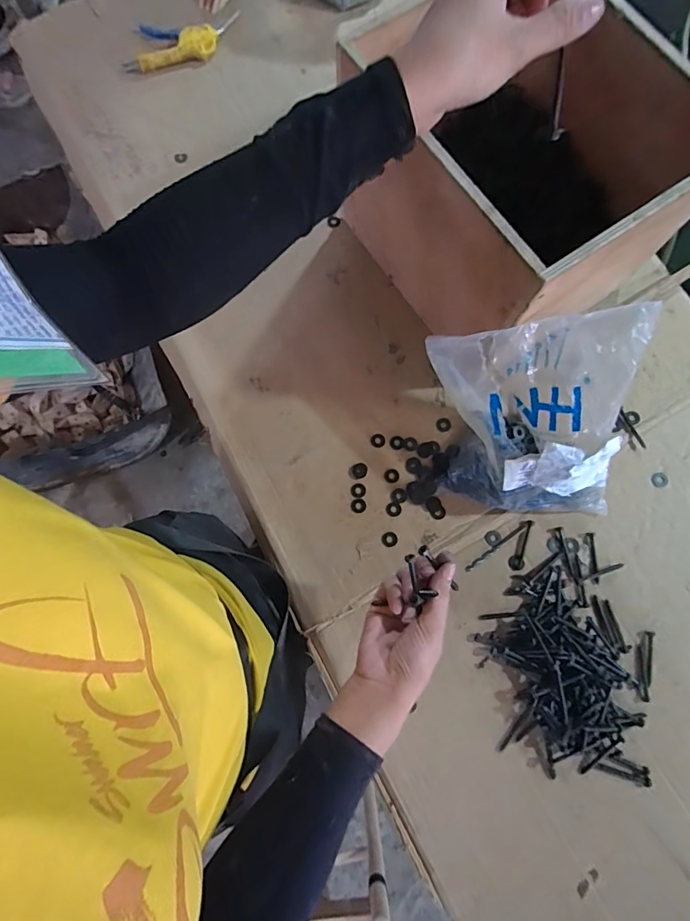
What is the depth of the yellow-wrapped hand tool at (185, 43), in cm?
73.1
